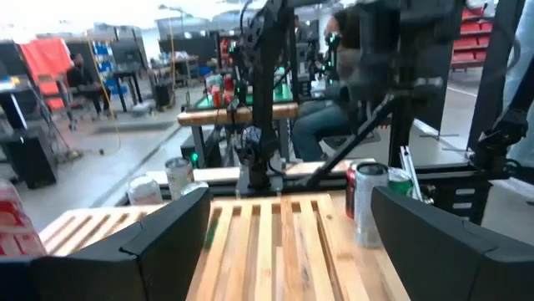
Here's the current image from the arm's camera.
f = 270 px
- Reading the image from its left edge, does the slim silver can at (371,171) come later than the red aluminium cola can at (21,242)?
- yes
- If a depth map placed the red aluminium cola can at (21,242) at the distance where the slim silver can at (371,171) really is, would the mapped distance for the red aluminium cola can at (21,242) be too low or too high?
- too high
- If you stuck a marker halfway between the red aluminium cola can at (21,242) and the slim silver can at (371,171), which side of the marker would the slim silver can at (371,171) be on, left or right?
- right
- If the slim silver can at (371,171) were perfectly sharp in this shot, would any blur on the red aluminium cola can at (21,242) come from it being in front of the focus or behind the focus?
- in front of the focus
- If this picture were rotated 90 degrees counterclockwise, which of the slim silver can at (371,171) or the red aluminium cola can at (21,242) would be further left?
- the slim silver can
